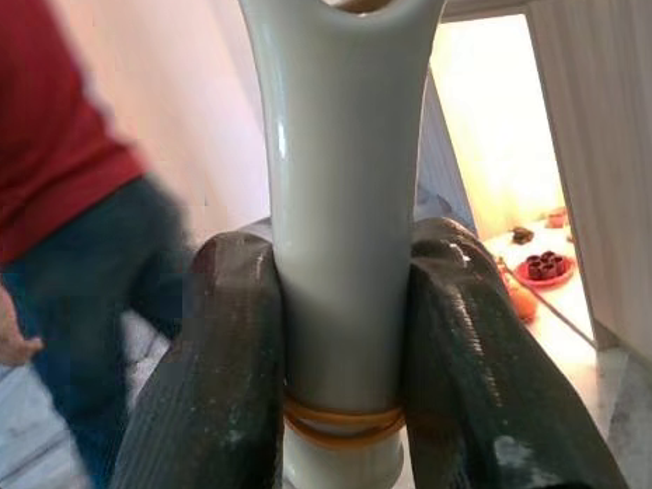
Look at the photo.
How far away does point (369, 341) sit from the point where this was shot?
0.084 m
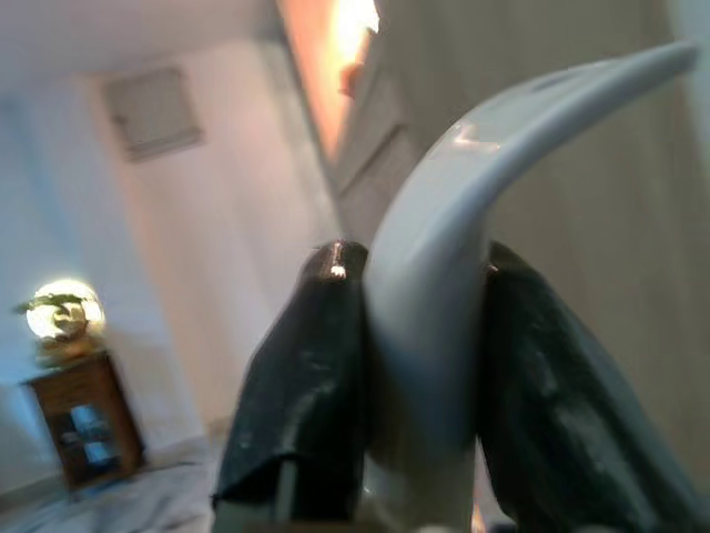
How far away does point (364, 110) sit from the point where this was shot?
0.999 m
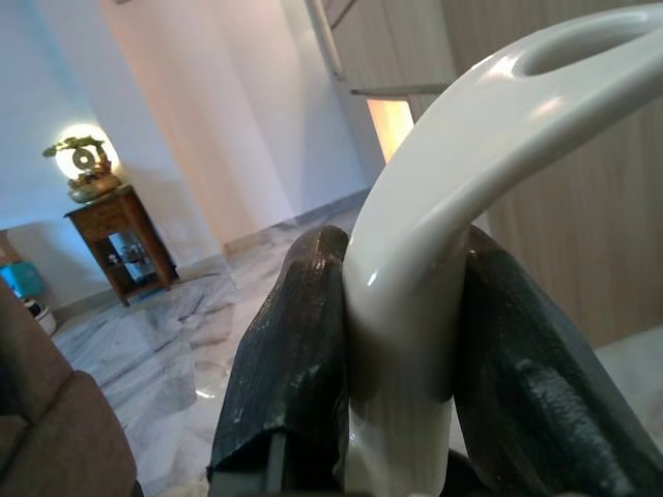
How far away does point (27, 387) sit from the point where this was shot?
0.928 m
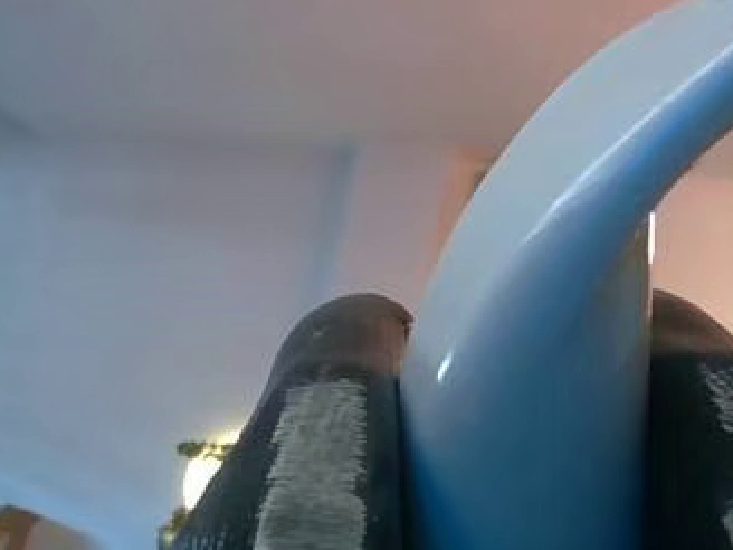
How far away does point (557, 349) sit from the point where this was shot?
0.063 m
